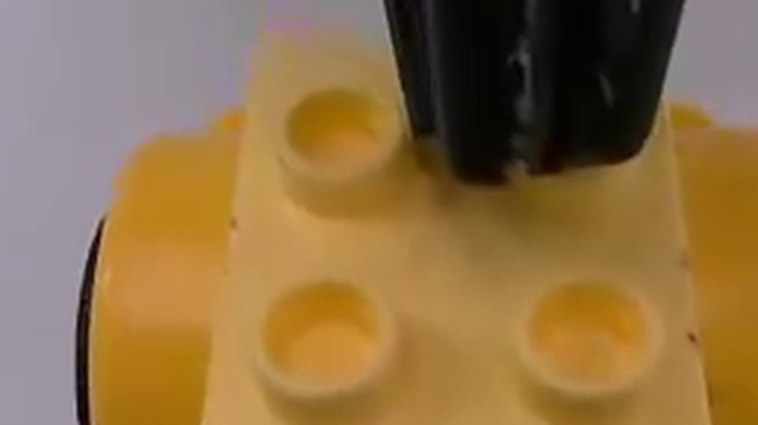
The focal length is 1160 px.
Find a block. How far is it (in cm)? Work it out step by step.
Location: (458, 394)
Edge pixels: (216, 311), (691, 311)
Size in the image = 691 - 216 = 475 px
True size ≈ 3.2 cm
Distance = focal length · true size / size in the image = 1160 · 3.2 / 475 = 7.8 cm
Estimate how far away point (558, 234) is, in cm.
8.0
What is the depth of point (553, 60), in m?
0.069
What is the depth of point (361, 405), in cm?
7.3
